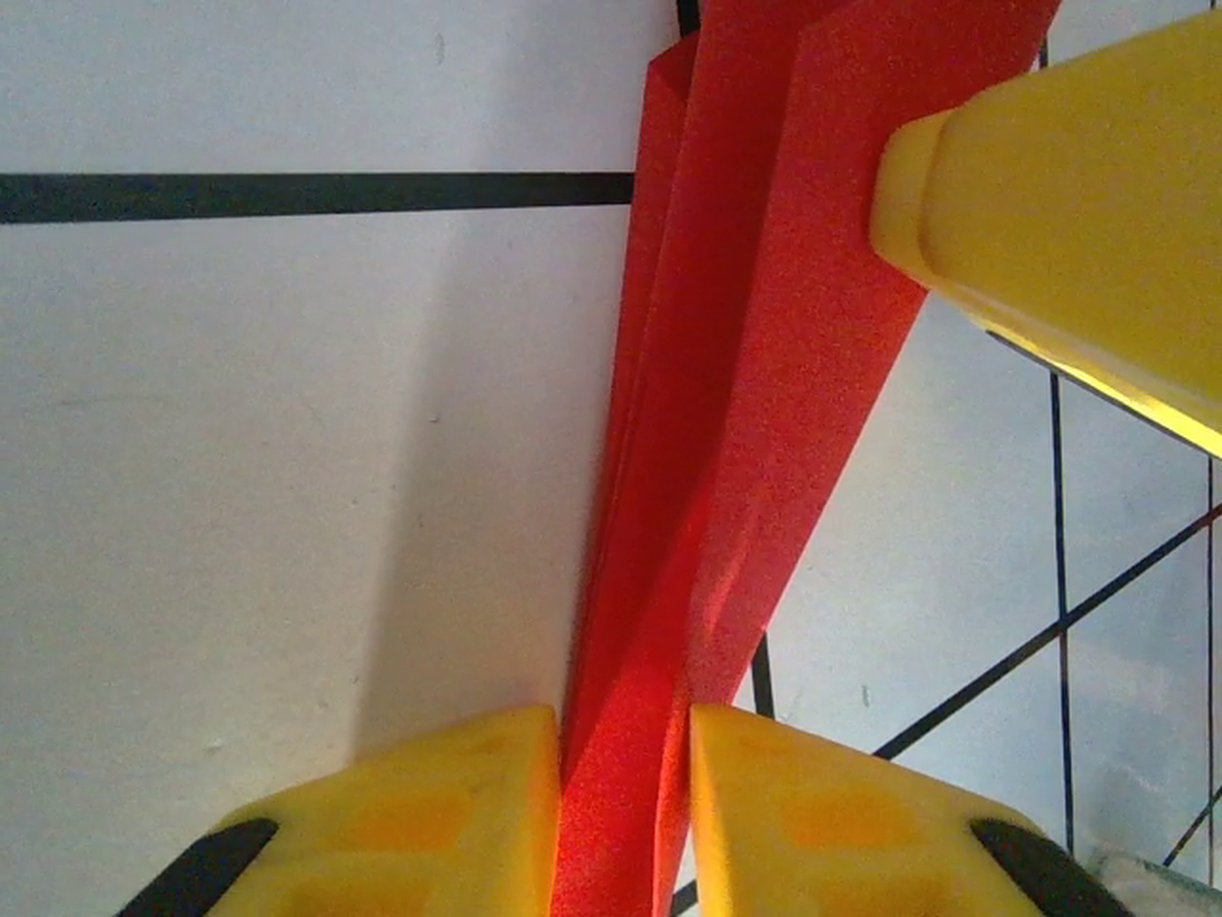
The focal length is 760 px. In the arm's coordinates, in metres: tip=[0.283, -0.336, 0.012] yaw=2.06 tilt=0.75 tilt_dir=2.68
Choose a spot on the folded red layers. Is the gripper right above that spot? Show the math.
Folded red layers: pixel (726, 383)
Spot straight below the gripper: (617, 737)
Error right in the picture: about 0.011 m
Error up in the picture: about 0.044 m
Picture right, in the arm's axes = (cos(yaw), sin(yaw)) = (cos(2.06), sin(2.06)) = (-0.470, 0.883)
Picture up, in the arm's axes = (-sin(yaw), cos(yaw)) = (-0.883, -0.470)
Move = error right * picture right + error up * picture up = 0.011 * (-0.470, 0.883) + 0.044 * (-0.883, -0.470) = (-0.044, -0.011) m
Target = tip + move = (0.283, -0.336) + (-0.044, -0.011) = (0.239, -0.347) m
Length of the move = sqrt((-0.044)^2 + (-0.011)^2) = 0.045 m
Lined up (within 0.02 m)? 0.045 >= 0.02, so no
